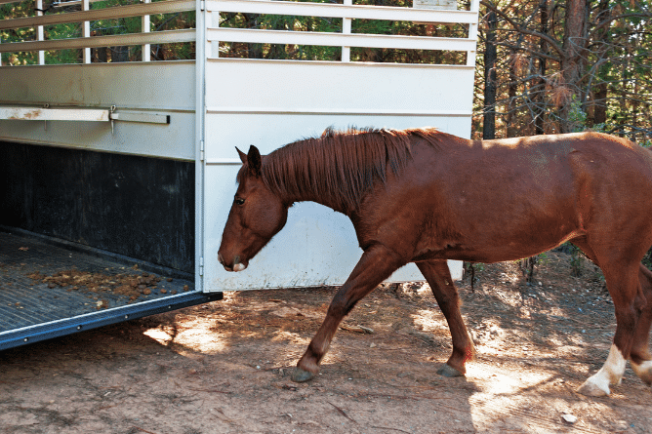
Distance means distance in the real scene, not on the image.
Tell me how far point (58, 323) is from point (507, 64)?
7452mm

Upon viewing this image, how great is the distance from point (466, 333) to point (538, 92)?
5029 mm

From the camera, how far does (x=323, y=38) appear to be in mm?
4608

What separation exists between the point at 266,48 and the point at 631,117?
6.63m

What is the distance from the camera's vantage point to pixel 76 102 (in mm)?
5758

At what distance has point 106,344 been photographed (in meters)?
4.81

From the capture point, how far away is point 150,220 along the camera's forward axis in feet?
16.9

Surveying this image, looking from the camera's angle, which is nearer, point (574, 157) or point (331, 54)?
point (574, 157)

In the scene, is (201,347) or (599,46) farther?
(599,46)

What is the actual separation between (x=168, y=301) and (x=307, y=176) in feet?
4.21

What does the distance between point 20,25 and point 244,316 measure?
3.46 m

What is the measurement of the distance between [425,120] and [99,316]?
104 inches

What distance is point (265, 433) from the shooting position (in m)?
3.46

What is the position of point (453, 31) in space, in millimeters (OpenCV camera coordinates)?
(1628, -2379, 8729)

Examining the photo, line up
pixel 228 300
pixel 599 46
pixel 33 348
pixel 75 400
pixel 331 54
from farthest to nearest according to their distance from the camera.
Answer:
pixel 599 46, pixel 331 54, pixel 228 300, pixel 33 348, pixel 75 400

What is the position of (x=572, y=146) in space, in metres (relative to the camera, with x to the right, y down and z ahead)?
(1.47, -0.42, 4.09)

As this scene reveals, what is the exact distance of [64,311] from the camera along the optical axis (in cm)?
422

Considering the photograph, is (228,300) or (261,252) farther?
(228,300)

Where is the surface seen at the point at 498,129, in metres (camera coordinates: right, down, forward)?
(3.13, -1.60, 12.43)

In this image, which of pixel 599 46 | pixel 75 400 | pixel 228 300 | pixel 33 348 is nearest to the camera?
pixel 75 400

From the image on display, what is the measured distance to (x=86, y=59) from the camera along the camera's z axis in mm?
5665

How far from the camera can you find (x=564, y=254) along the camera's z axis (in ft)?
28.8

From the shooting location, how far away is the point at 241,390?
13.2 feet
